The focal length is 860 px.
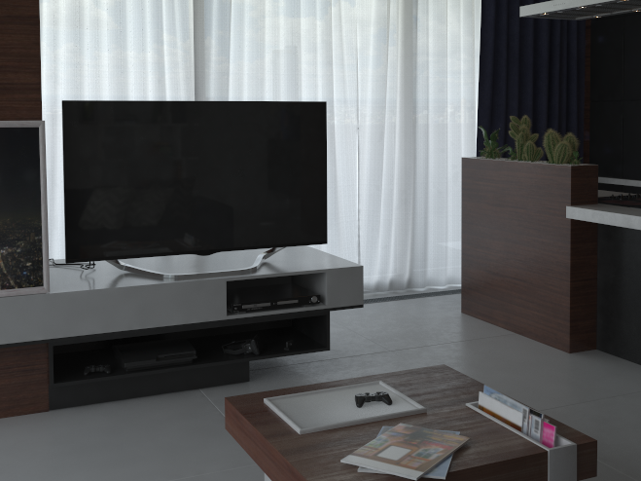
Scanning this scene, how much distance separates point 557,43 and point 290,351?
3.44m

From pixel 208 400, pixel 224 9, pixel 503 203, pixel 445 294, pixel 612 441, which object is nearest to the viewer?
pixel 612 441

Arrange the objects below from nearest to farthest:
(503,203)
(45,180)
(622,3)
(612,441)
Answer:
(612,441), (45,180), (622,3), (503,203)

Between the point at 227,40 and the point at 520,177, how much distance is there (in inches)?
77.8

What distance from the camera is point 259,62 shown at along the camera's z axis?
5.35 m

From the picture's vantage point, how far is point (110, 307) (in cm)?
370

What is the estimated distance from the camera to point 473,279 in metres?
5.20

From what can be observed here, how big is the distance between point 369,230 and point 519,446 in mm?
3593

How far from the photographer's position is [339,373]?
4155mm

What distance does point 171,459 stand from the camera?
10.4 ft

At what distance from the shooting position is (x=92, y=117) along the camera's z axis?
3759mm

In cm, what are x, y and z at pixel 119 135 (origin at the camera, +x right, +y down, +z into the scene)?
(-89, -46, 381)

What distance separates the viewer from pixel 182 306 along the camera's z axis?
12.5ft

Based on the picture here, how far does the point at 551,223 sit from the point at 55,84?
9.49 feet

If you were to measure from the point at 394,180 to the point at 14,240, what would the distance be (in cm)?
296

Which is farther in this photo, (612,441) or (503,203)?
(503,203)

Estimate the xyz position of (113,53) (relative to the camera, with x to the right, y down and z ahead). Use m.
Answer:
(-1.22, -1.11, 5.07)

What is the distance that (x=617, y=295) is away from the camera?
430 cm

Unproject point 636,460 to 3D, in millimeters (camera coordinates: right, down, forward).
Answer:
(1121, 774, 3070)

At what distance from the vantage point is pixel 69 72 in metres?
4.99

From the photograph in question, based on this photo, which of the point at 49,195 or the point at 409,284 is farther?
the point at 409,284

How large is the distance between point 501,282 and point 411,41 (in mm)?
1846

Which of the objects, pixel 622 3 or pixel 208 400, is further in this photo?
pixel 622 3
